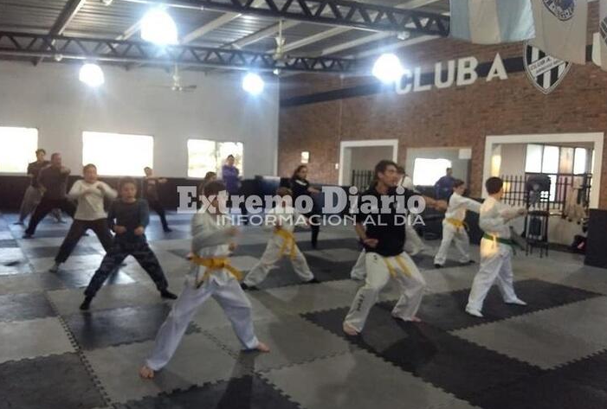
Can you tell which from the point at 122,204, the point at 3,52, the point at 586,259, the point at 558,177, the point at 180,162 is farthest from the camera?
the point at 180,162

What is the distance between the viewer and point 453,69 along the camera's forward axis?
10.2 meters

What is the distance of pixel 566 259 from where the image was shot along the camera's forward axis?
8.20 m

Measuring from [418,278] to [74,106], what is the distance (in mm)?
11257

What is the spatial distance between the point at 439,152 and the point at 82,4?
8813 mm

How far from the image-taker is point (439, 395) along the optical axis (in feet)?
10.3

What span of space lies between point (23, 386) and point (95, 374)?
416mm

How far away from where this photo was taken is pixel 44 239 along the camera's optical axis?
8167mm

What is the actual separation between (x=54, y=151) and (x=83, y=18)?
4338 mm

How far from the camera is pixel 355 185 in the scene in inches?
530

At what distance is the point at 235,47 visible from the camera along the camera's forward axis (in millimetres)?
11631

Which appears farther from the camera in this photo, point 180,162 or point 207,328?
point 180,162

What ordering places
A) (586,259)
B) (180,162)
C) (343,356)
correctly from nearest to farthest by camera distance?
(343,356), (586,259), (180,162)

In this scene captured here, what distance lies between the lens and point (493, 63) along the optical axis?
30.7 feet

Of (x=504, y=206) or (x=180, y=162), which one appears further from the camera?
(x=180, y=162)

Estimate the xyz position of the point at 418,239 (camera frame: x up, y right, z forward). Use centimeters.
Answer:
(-56, 182, 781)

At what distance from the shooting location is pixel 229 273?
11.1 ft

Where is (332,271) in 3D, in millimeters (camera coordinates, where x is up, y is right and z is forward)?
(-906, 395, 6612)

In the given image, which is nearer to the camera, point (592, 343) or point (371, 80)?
point (592, 343)

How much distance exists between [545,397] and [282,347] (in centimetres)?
186

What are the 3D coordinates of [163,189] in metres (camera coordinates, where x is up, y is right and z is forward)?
(0.41, -3.96, 13.92)

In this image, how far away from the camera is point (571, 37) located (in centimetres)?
484

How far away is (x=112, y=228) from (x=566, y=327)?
186 inches
